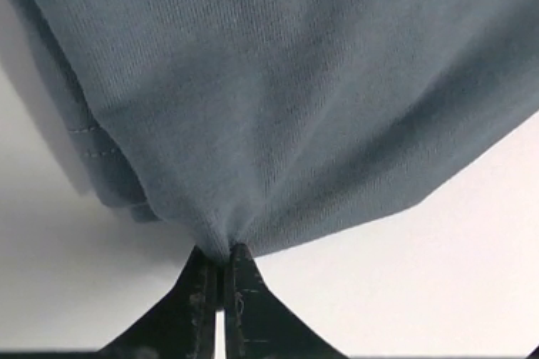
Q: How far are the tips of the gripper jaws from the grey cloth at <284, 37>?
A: 58 mm
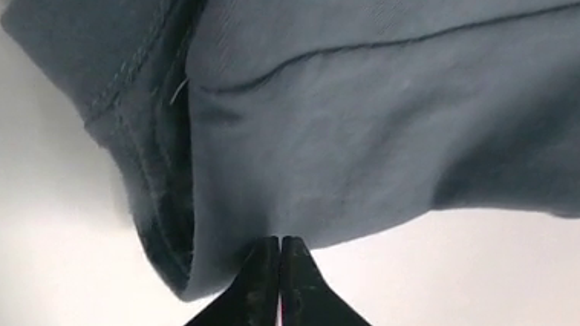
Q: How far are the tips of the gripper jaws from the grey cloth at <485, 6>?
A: 73 mm
